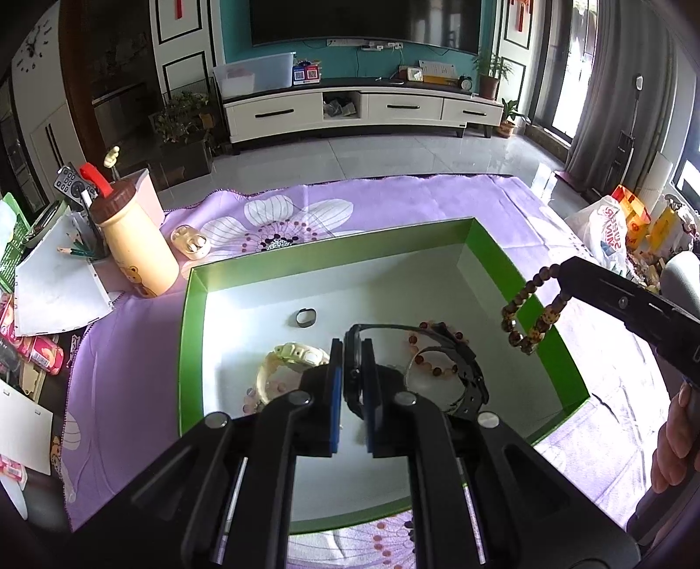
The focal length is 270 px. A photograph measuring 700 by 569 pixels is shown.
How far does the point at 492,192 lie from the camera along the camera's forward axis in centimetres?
42.5

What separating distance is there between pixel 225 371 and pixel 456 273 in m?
0.263

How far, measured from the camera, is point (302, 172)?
53.64 inches

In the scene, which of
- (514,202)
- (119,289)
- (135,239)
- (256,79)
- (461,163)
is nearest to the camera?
(135,239)

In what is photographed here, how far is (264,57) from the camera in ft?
3.541

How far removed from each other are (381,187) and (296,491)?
414mm

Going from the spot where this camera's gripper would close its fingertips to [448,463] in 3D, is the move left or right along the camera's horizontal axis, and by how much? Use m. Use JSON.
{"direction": "right", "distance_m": 0.024}

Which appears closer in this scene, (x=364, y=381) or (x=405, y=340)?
(x=364, y=381)

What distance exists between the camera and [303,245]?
0.220 metres

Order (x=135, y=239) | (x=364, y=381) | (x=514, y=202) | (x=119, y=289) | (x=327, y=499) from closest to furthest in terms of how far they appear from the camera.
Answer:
1. (x=364, y=381)
2. (x=327, y=499)
3. (x=135, y=239)
4. (x=119, y=289)
5. (x=514, y=202)

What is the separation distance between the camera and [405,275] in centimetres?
28.5

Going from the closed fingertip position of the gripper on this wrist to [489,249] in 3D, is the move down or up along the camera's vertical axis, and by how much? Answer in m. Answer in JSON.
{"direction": "up", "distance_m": 0.062}

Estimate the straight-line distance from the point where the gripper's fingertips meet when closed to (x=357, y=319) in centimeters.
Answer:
12.6

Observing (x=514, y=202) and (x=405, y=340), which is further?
(x=514, y=202)

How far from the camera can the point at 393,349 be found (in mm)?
236

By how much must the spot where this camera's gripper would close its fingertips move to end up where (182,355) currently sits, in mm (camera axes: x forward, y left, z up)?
(25, 116, -19)

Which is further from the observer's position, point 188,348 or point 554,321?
point 188,348

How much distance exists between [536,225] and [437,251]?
25.2 cm

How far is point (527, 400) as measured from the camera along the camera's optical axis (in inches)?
7.52

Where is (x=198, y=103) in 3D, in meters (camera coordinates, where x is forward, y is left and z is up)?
(1.238, 0.961, 1.106)

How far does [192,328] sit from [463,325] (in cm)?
24.6

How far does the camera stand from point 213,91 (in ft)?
4.247

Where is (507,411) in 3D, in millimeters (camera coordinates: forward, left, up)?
(188, -141, -120)

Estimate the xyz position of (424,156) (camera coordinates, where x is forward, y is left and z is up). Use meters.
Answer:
(1.505, -0.460, 0.749)

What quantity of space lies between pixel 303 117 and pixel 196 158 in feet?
2.320

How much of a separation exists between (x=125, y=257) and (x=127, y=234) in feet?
0.093

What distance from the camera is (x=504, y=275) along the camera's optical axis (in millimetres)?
220
